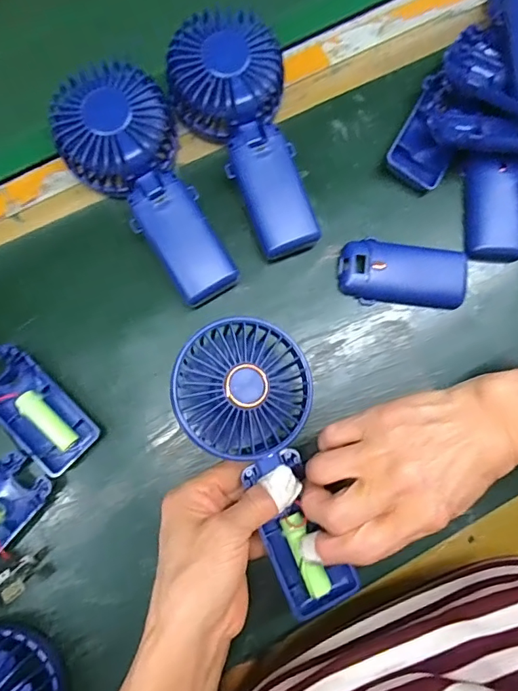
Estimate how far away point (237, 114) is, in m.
0.31
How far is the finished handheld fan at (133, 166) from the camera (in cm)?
33.3
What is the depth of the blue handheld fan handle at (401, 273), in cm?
34.6
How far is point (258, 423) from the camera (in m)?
0.27
